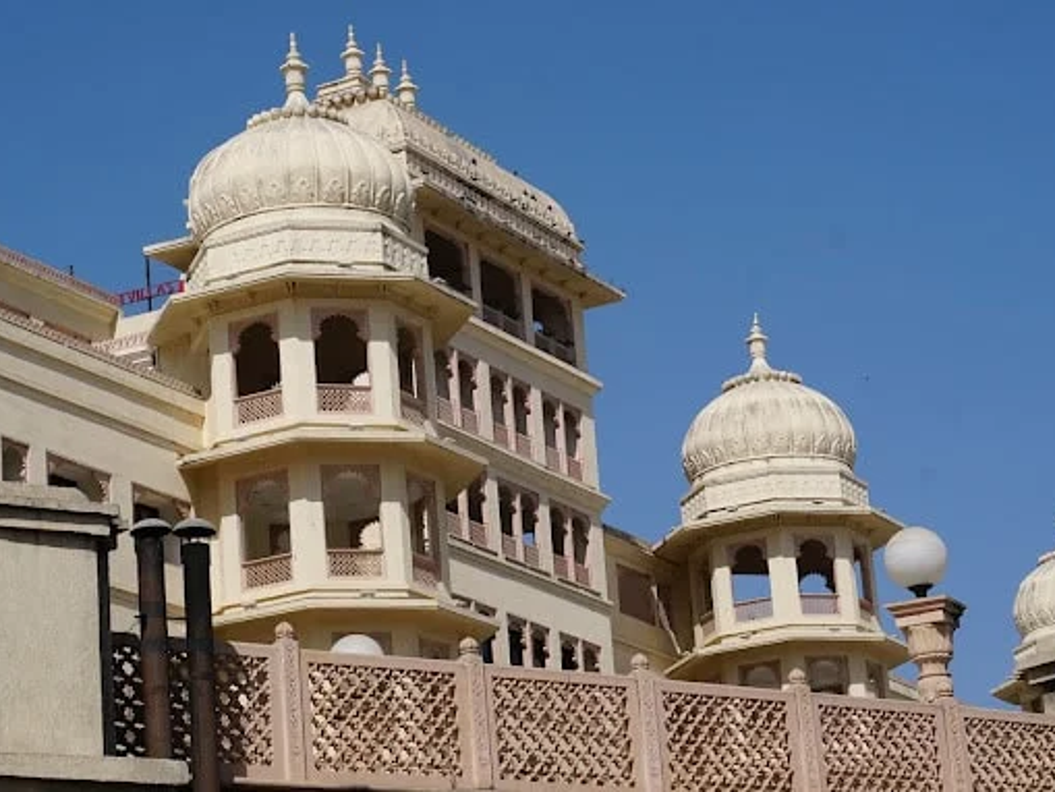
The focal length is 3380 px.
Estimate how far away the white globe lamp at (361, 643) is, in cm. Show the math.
Edges: (330, 647), (385, 652)
Actual size ≈ 40.5 cm
Apparent size = sqrt((385 - 330)^2 + (652 - 647)^2) = 55 px
Depth = focal length * actual size / apparent size = 3380 * 40.5 / 55 = 2488.9 cm
